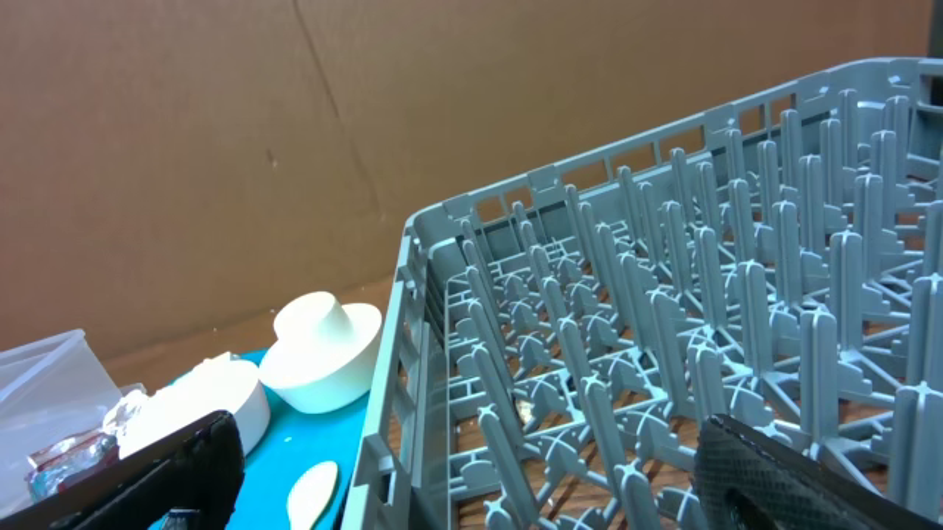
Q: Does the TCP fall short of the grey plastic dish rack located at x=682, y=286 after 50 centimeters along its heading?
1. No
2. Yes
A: 1
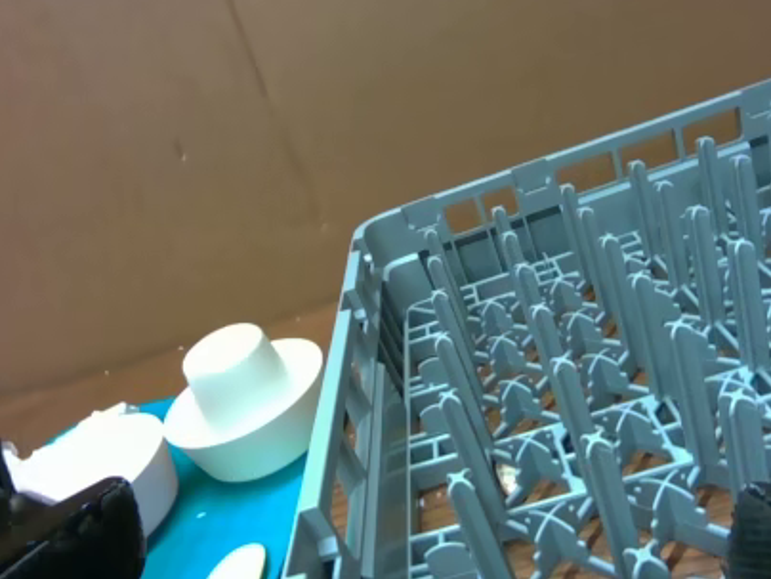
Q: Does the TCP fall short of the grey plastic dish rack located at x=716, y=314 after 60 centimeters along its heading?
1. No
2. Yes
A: 1
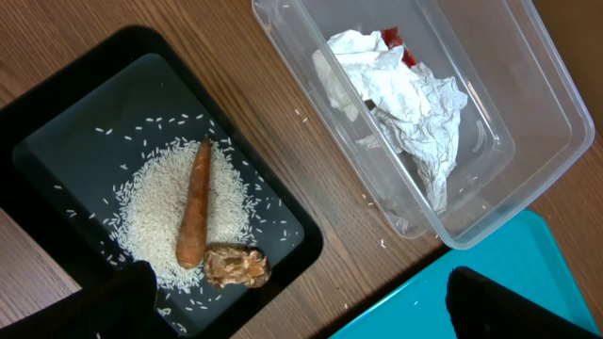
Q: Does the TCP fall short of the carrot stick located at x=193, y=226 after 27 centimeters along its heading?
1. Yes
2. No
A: 2
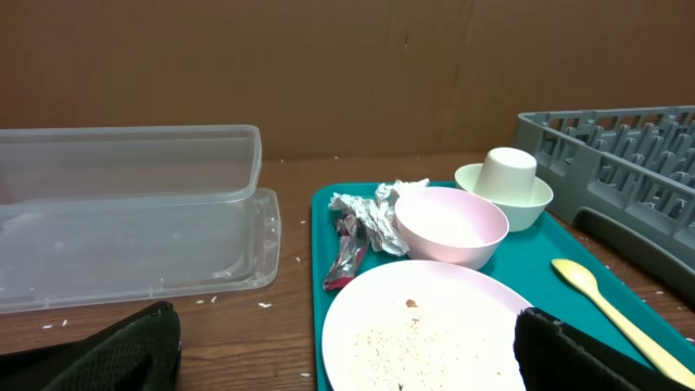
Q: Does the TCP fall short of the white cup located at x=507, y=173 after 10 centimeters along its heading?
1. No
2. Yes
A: 2
